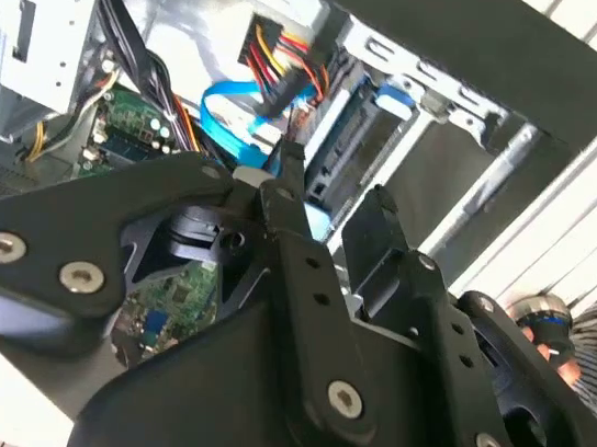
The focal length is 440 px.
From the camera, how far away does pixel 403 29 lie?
0.552ft

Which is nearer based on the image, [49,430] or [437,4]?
[49,430]

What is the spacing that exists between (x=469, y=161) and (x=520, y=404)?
18.0cm

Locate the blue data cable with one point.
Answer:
[225,139]

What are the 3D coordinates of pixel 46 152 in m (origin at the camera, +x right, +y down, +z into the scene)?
(-0.228, -0.064, 0.389)

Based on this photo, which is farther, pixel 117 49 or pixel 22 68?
pixel 117 49

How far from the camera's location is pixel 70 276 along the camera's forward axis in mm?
68

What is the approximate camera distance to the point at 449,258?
229 mm

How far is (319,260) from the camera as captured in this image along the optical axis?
0.317 ft

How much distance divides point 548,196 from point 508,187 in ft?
0.78

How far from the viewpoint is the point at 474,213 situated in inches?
8.51

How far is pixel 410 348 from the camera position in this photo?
0.10m

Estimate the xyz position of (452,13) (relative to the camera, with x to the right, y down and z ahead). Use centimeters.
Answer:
(6.0, -8.1, 16.4)

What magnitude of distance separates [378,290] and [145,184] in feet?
0.23

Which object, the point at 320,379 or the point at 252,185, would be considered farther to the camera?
the point at 252,185

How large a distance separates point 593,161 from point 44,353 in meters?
0.44

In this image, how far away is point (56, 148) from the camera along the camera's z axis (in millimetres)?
386

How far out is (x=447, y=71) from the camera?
17.7 centimetres
